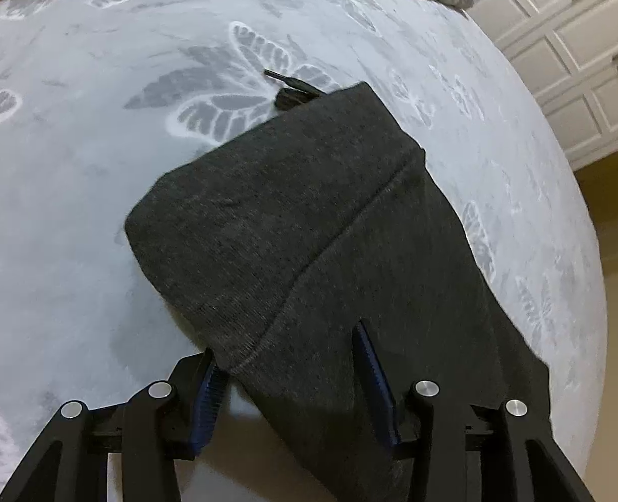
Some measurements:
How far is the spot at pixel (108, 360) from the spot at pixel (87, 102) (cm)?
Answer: About 11.6 cm.
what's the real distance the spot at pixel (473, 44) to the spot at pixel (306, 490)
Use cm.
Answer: About 94.7 cm.
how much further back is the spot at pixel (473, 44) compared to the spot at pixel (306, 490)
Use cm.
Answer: About 50.5 cm.
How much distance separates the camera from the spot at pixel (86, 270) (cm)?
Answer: About 9.3 cm.
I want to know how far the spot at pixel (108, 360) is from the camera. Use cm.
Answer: About 8.9 cm.
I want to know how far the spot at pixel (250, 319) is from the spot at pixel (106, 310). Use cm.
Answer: About 5.7 cm.
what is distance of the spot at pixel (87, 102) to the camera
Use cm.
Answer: About 10.6 cm.
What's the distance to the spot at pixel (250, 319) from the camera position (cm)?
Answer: About 8.7 cm.
